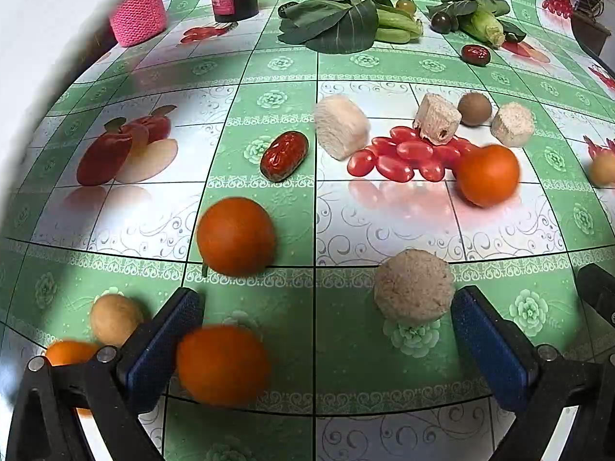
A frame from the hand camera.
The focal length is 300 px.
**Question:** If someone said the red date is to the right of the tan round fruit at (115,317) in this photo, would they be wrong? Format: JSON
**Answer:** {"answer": "no"}

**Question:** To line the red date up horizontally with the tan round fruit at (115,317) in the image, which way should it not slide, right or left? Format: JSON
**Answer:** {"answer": "right"}

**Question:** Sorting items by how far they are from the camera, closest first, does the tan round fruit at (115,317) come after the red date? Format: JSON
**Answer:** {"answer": "no"}

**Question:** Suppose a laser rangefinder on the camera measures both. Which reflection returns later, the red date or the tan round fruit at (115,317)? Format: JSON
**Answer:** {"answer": "the red date"}

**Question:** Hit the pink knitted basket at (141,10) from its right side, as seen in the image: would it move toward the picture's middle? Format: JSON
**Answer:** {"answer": "no"}

